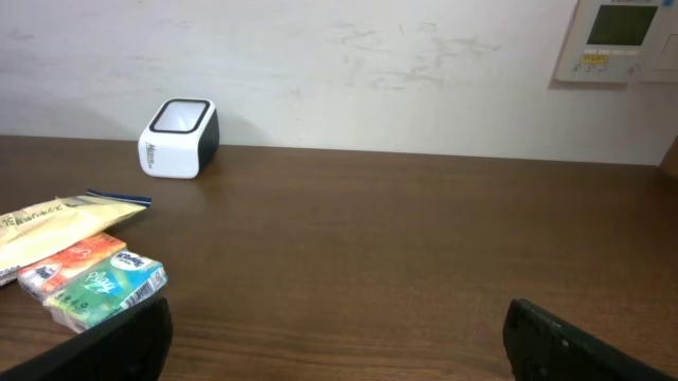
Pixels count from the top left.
Camera distance of the cream snack bag seen at [40, 229]?
32.8 centimetres

Give the depth of the orange pack seen at [50, 273] relative to the camera.
29.6 centimetres

Which direction and how far sideways to align the fingertips with the cream snack bag seen at [40, 229]?
left: 28.6 centimetres

Should you shift left or right to be lined up with the orange pack seen at [50, 273]?
left

